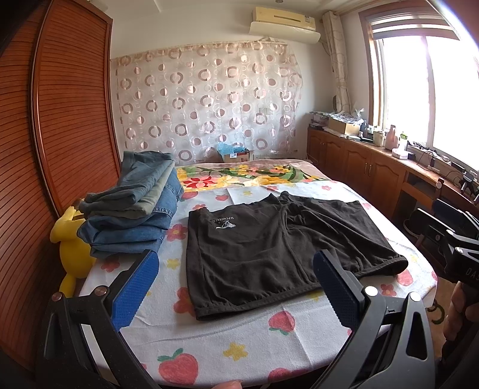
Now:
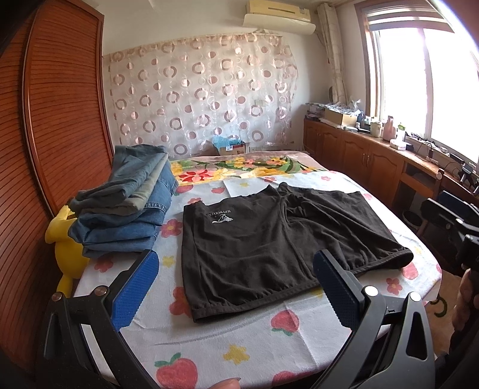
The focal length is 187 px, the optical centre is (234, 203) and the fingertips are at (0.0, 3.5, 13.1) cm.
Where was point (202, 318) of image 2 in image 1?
[205, 316]
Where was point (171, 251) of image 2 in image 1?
[176, 254]
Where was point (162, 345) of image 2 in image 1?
[165, 341]
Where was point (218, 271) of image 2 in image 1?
[221, 274]
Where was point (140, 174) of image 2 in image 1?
[149, 180]
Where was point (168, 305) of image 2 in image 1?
[172, 305]
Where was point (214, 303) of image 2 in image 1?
[216, 303]
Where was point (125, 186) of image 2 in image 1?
[135, 192]
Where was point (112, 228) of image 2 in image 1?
[121, 231]
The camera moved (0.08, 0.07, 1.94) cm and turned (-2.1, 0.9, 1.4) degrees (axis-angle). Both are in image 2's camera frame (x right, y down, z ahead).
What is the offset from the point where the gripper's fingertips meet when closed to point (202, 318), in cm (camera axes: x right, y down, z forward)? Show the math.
Match in image 1: (205, 316)
Lens distortion: significant, but it mostly cancels in the depth
Corrected for the turn = (205, 316) rotated by (2.1, -0.9, -1.4) degrees = (205, 308)
Disparity in y = 308 - 318 = -10 px
Pixels from centre = 308 - 203 = 105 px
Depth = (focal length * move down - pixels from centre * move ahead) / disparity = (187 * 0.07 - 105 * 1.94) / (-10) = (13.09 - 203.7) / (-10) = -190.61 / (-10) = 19.1 cm
Right of the camera ~ -3.9 cm
Down from the camera ~ 13.9 cm
From the fingertips = (right, down, depth) - fingertips = (-3.9, 13.9, 19.1) - (0.0, 3.5, 13.1) = (-3.9, 10.4, 6.0) cm
If I closed now, would that point be between the fingertips? no
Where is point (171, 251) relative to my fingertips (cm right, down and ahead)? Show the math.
Match in image 1: (176, 254)
Lens distortion: small
Corrected for the turn = (176, 254) rotated by (2.1, -0.9, -1.4) degrees = (175, 248)
Disparity in x = 175 - 171 = 4 px, too small to triangulate
Estimated depth ~ 30.8 cm
Right of the camera ~ -11.1 cm
Down from the camera ~ 8.4 cm
From the fingertips = (right, down, depth) - fingertips = (-11.1, 8.4, 30.8) - (0.0, 3.5, 13.1) = (-11.1, 4.9, 17.7) cm
If I closed now, would that point be between the fingertips? no
